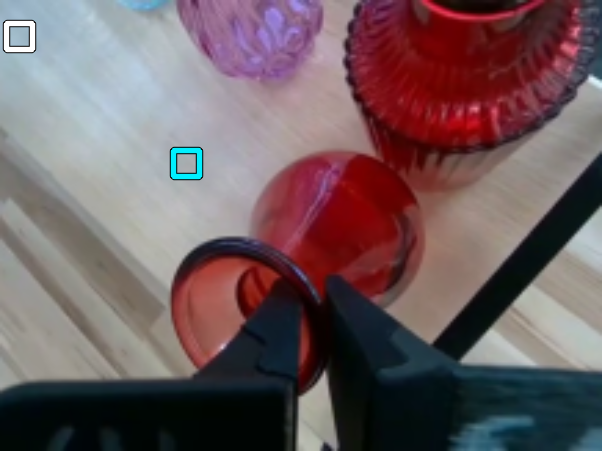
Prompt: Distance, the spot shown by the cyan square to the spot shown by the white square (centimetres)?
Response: 16cm

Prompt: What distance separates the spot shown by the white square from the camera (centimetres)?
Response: 25cm

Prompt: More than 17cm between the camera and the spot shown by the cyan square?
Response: yep

